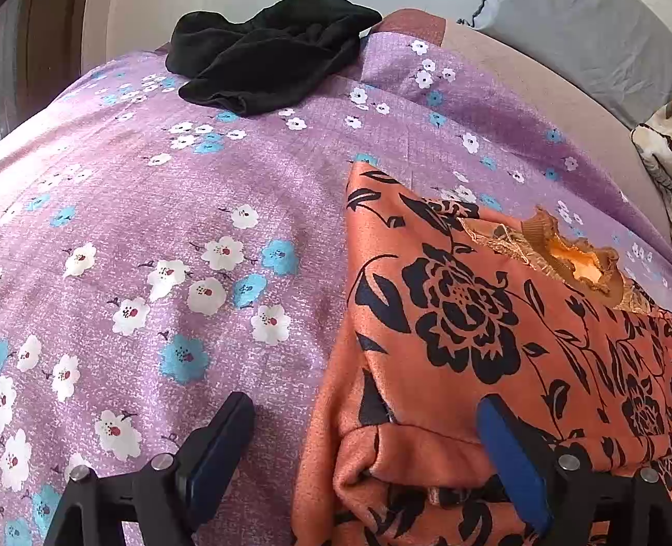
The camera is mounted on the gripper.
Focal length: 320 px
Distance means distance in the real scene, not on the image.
Operator: What's the distance between the spot at (x=299, y=250) and the spot at (x=273, y=248)?
Robot: 1.5 centimeters
Operator: What distance separates the spot at (x=231, y=530) from the camera?
Robot: 7.4 centimeters
Operator: ok so the spot at (x=306, y=545) and the spot at (x=299, y=250), which one is further away from the camera in this shot
Robot: the spot at (x=299, y=250)
Operator: Quick one: the spot at (x=254, y=131) nearer the lens than the spot at (x=487, y=214)? Yes or no?
Robot: no
Operator: Would you say the spot at (x=273, y=248) is behind the spot at (x=257, y=373), depth-wise, from the camera's view? Yes or no?
Robot: yes
Operator: What is the distance between the spot at (x=306, y=545) and the spot at (x=487, y=214), measured point to point?
Robot: 25.6 centimeters
